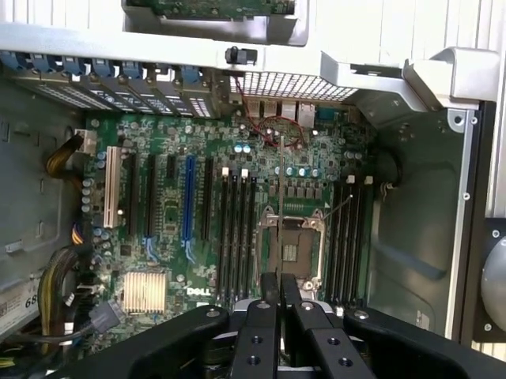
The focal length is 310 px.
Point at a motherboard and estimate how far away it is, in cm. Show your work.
Pixel: (183, 207)
Edge pixels: (92, 232), (363, 225)
Size in pixels = sqrt((363 - 92)^2 + (232 - 225)^2) = 271 px
Physical size: about 29.9 cm
Depth = focal length * physical size / size in pixels = 310 * 29.9 / 271 = 34.2 cm
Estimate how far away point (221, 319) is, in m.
0.098
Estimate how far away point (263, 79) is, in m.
0.229
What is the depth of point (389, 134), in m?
0.319
